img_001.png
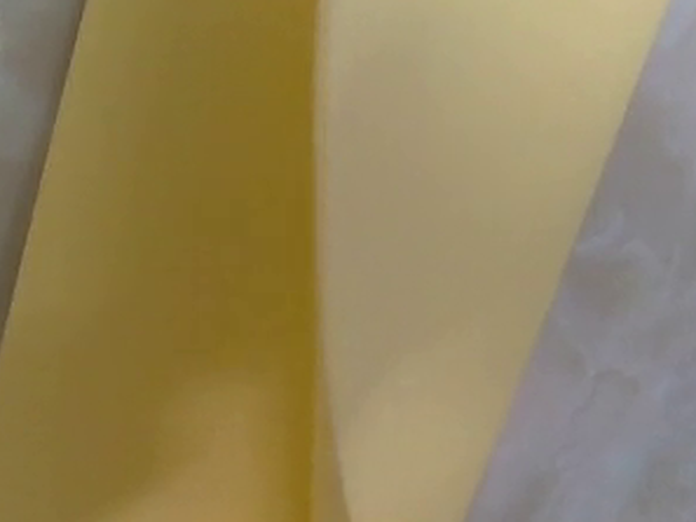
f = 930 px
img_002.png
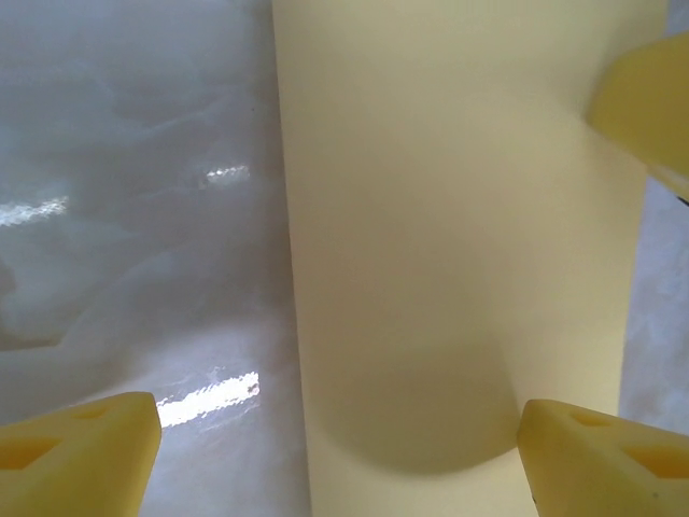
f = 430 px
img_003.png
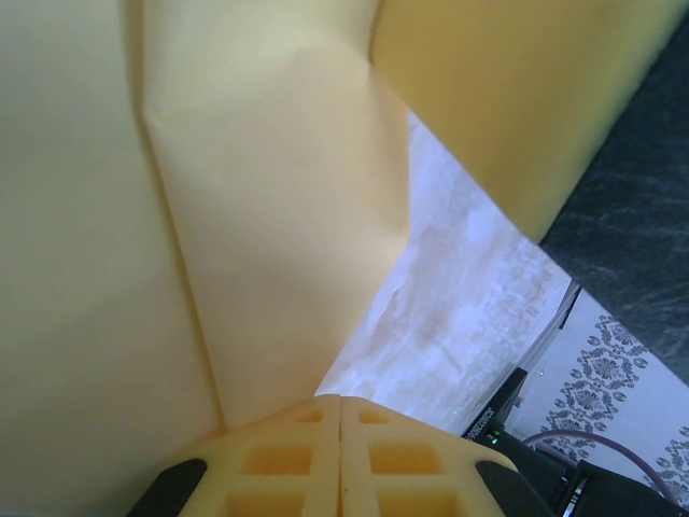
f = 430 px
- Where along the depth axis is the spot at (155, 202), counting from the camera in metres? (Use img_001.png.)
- Around 0.101 m.
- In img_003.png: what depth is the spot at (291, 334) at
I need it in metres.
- Around 0.082 m.
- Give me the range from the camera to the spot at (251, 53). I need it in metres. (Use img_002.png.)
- Around 0.101 m.
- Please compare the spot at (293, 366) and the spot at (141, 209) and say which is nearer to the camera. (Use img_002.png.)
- The spot at (141, 209).
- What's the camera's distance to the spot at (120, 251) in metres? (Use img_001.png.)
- Around 0.100 m.
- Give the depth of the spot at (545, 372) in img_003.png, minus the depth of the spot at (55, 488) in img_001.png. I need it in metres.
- 0.512 m.
